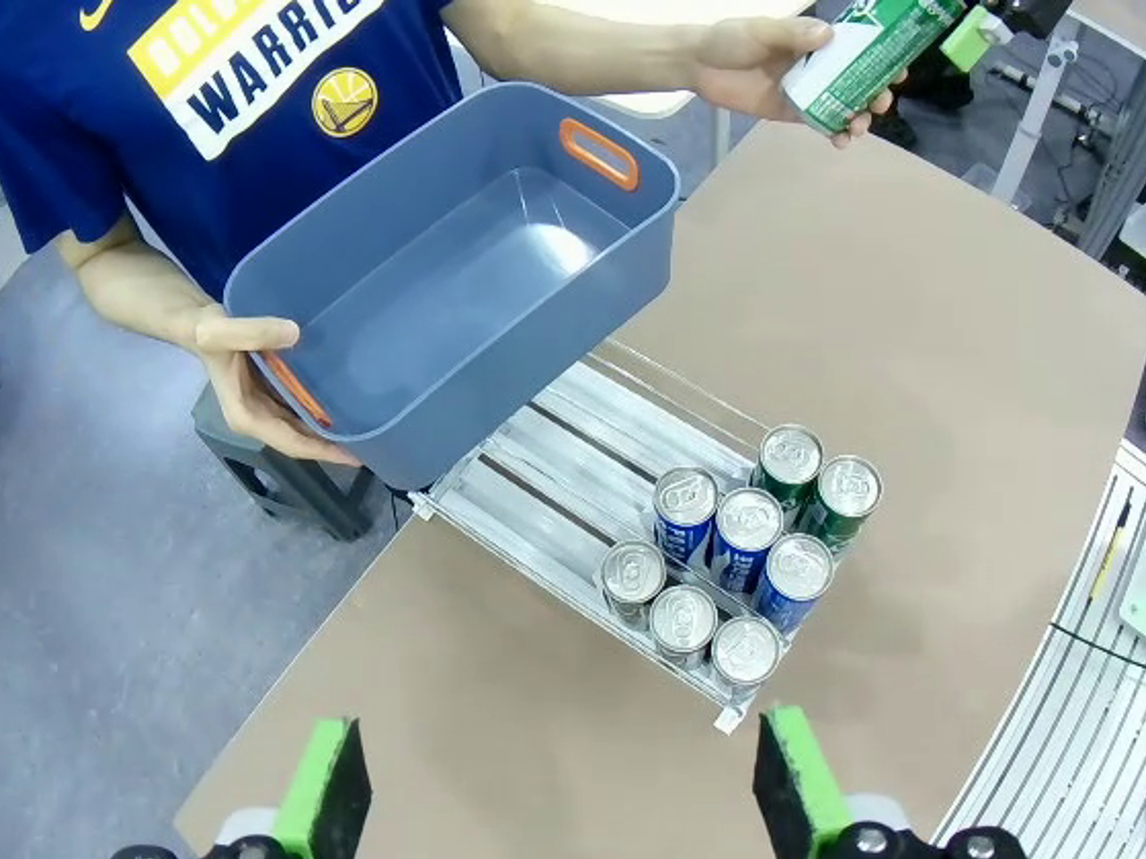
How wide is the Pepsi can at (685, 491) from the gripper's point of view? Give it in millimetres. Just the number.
44

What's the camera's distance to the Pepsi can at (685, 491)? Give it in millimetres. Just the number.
568

